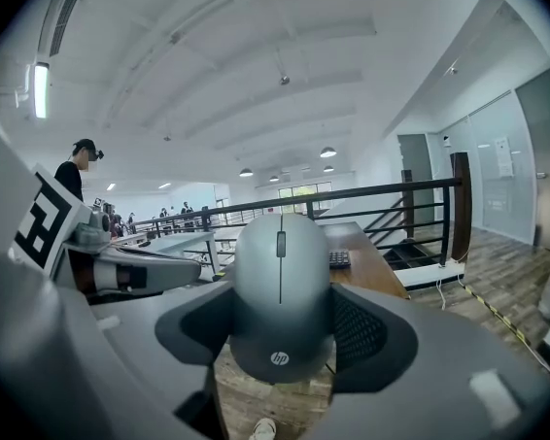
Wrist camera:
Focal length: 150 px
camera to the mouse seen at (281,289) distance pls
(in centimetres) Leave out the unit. 8
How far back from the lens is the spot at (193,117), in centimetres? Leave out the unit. 328
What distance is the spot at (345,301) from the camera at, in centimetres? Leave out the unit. 7
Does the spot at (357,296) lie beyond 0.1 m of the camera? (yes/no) no
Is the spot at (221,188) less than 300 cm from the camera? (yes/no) no
